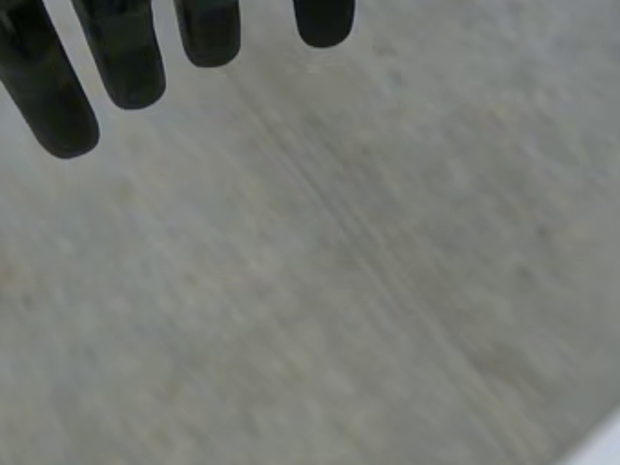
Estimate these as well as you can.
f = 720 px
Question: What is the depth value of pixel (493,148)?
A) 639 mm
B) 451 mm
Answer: A

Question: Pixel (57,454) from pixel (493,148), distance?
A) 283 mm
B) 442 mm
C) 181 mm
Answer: B

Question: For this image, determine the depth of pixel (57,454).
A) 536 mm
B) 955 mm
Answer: A

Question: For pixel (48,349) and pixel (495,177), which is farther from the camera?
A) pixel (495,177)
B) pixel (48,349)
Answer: A

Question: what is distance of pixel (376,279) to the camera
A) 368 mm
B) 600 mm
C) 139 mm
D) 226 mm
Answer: B

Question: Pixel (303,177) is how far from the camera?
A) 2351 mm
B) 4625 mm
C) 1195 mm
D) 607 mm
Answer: D

